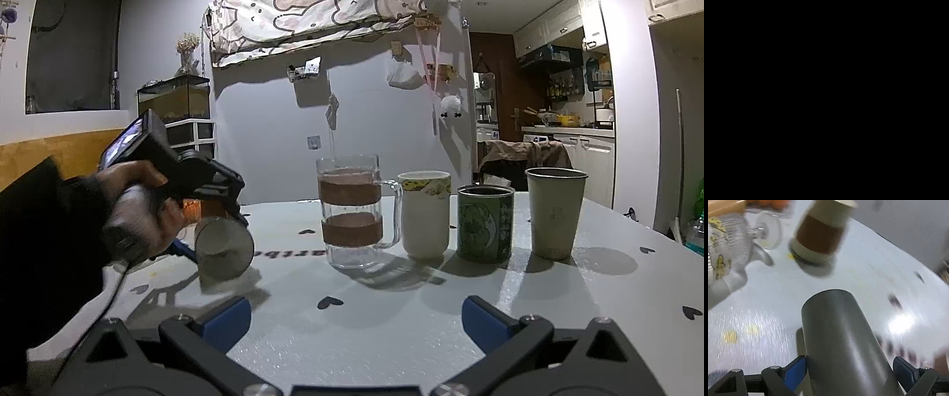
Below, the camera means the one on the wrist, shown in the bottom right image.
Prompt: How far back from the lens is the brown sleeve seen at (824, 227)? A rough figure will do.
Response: 230mm

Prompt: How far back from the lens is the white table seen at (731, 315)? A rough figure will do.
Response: 171mm

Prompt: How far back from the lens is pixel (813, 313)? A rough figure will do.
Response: 150mm

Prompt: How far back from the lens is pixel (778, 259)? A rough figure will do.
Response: 250mm

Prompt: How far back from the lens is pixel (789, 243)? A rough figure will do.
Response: 283mm

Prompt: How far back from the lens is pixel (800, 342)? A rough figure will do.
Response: 184mm

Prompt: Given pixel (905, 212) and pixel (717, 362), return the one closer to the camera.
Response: pixel (717, 362)

